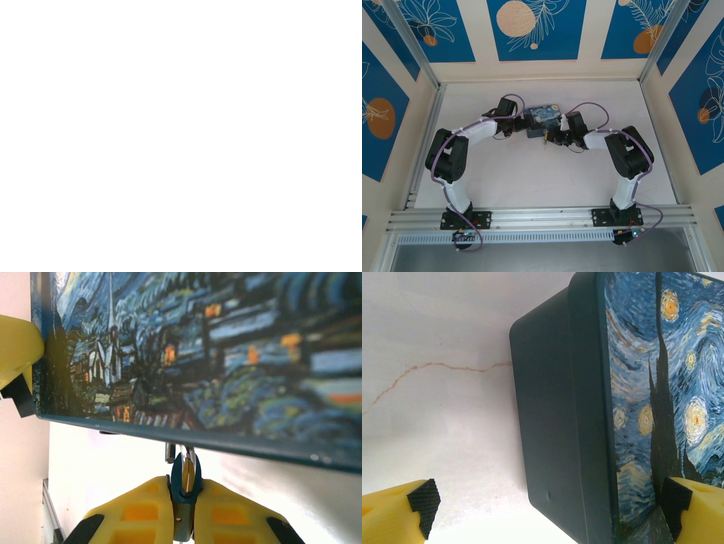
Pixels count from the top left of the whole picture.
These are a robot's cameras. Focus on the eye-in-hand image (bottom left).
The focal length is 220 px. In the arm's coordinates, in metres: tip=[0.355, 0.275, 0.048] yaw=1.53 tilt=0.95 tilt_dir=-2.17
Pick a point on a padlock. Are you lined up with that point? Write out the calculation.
Padlock: at (183, 479)
Where the gripper would land if lowered vertically: (238, 470)
Offset right in the picture ≈ 0.014 m, ignoring height (the point only appears left of the landing spot because of the viewpoint)
Offset up in the picture ≈ 0.011 m, ignoring height (the point only appears below the landing spot because of the viewpoint)
Picture right, in the arm's axes = (cos(yaw), sin(yaw)) = (cos(1.53), sin(1.53)) = (0.041, 0.999)
Picture up, in the arm's axes = (-sin(yaw), cos(yaw)) = (-0.999, 0.041)
Move = offset right × picture right + offset up × picture up = 0.014 × (0.041, 0.999) + 0.011 × (-0.999, 0.041) = (-0.010, 0.014) m
New position = tip + move = (0.355, 0.275) + (-0.010, 0.014) = (0.345, 0.289) m
Length of the move = √((-0.010)² + 0.014²) = 0.017 m
Lined up (within 0.02 m)? 0.017 < 0.02, so yes
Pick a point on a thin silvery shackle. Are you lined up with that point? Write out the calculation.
Thin silvery shackle: at (190, 456)
Where the gripper would land if lowered vertically: (238, 470)
Offset right in the picture ≈ 0.015 m, ignoring height (the point only appears left of the landing spot because of the viewpoint)
Offset up in the picture ≈ 0.019 m
Picture right, in the arm's axes = (cos(yaw), sin(yaw)) = (cos(1.53), sin(1.53)) = (0.041, 0.999)
Picture up, in the arm's axes = (-sin(yaw), cos(yaw)) = (-0.999, 0.041)
Move = offset right × picture right + offset up × picture up = 0.015 × (0.041, 0.999) + 0.019 × (-0.999, 0.041) = (-0.018, 0.016) m
New position = tip + move = (0.355, 0.275) + (-0.018, 0.016) = (0.337, 0.291) m
Length of the move = √((-0.018)² + 0.016²) = 0.024 m
Lined up (within 0.02 m)? 0.024 ≥ 0.02, so no
